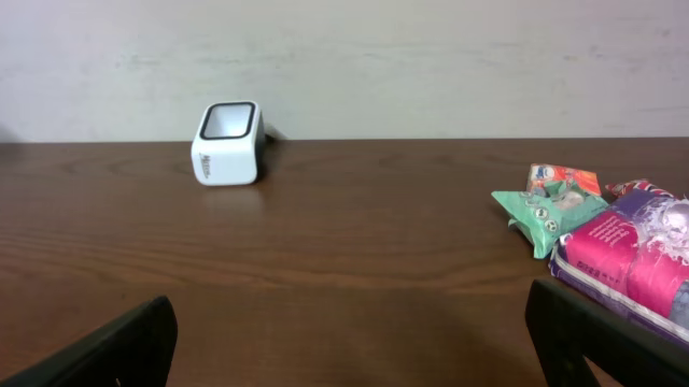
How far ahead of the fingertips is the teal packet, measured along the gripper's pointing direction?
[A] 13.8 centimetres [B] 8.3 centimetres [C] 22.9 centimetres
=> C
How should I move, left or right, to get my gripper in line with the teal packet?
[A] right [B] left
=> A
